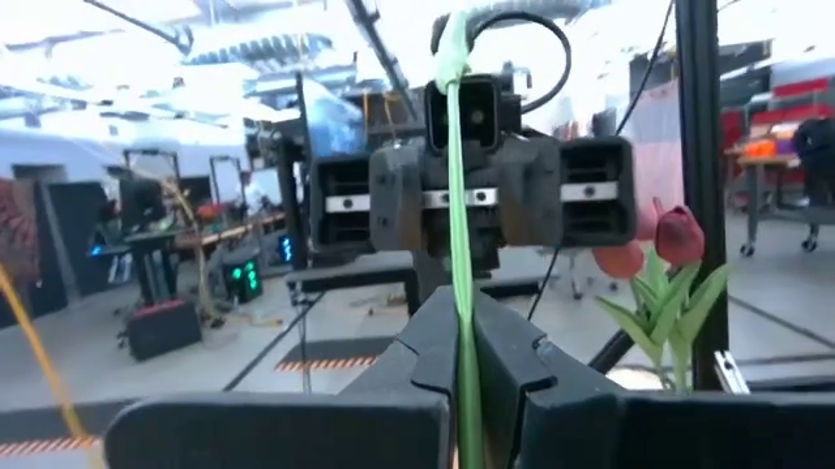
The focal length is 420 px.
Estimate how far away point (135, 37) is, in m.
4.23
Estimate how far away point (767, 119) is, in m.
4.84
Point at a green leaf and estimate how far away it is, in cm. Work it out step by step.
Location: (699, 306)
Edges: (682, 336), (725, 264)
Apparent size = sqrt((725 - 682)**2 + (336 - 264)**2) = 84 px
True size ~ 7.0 cm
Distance from the camera = focal length * true size / apparent size = 420 * 7.0 / 84 = 35.0 cm
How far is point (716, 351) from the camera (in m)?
0.56
